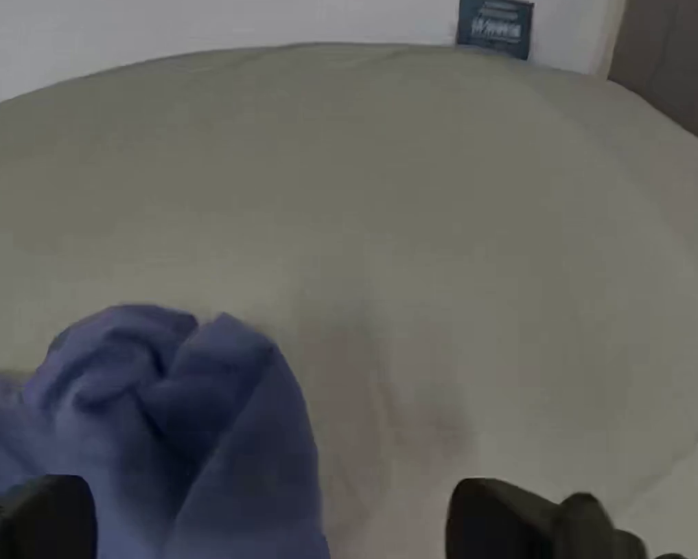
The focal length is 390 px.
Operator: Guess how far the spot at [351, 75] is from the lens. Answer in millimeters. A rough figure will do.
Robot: roughly 507 millimeters
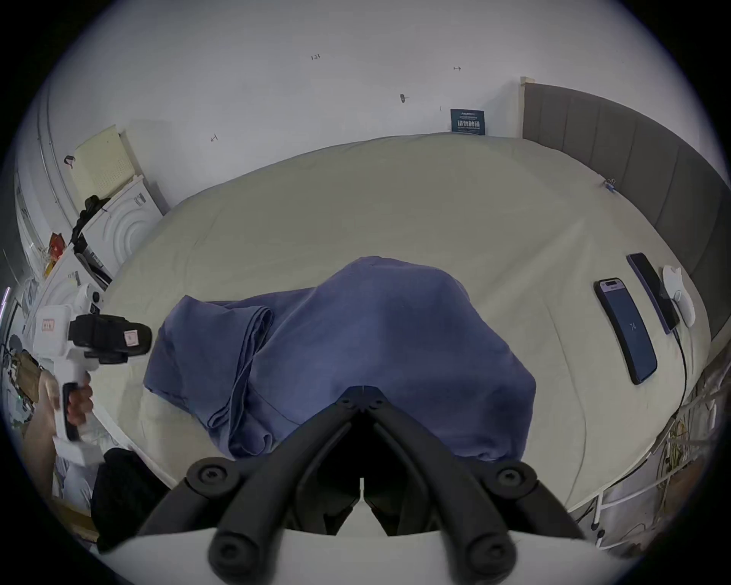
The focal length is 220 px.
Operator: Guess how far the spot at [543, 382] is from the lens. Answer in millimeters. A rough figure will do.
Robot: roughly 140 millimeters
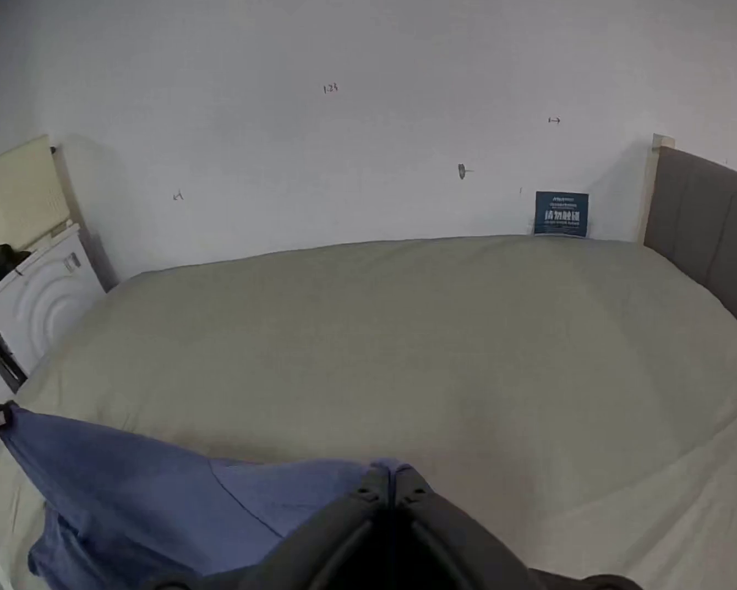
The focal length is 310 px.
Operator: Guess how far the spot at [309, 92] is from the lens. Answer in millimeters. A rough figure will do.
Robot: roughly 779 millimeters
